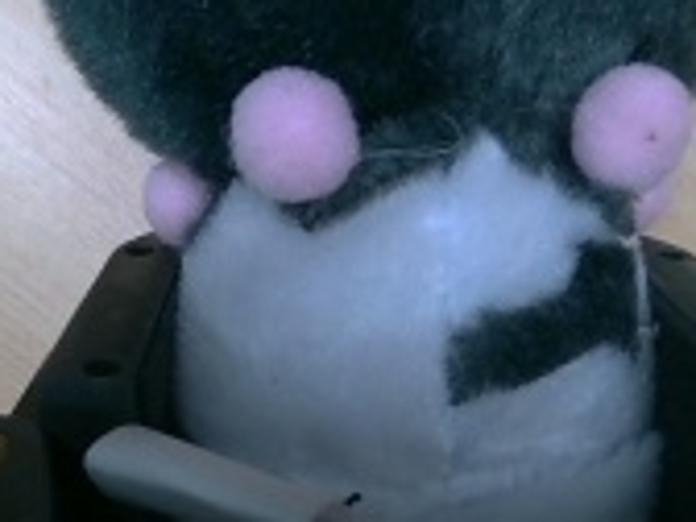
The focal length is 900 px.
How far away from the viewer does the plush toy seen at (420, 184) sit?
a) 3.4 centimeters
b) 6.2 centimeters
b)
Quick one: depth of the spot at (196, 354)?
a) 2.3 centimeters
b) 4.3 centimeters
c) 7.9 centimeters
c)
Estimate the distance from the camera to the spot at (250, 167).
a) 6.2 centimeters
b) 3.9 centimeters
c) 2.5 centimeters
a)
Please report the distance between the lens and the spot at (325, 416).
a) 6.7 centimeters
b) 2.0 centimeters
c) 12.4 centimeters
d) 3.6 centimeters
a)
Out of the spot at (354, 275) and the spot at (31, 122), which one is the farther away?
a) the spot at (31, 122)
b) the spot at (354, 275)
a)
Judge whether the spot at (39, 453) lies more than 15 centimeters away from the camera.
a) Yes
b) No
b)
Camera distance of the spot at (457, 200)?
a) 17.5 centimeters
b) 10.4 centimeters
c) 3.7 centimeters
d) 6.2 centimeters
d)
